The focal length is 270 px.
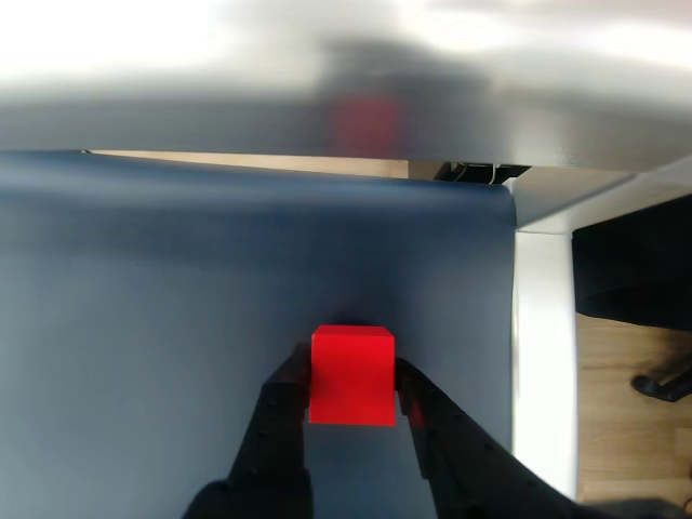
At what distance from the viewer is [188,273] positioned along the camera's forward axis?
0.155 meters

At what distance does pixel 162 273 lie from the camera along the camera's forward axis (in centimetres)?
15.4

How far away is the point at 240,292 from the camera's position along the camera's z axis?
156mm

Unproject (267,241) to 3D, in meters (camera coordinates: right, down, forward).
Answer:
(-0.042, -0.010, 0.157)

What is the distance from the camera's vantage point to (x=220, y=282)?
155 mm

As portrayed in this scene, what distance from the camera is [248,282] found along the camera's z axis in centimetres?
15.6

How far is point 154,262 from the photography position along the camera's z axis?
0.506 ft

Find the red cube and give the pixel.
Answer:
(353, 375)

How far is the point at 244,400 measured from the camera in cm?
15.6

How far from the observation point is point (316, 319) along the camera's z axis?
0.157 meters

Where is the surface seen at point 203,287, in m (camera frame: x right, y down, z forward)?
(-0.078, 0.016, 0.155)
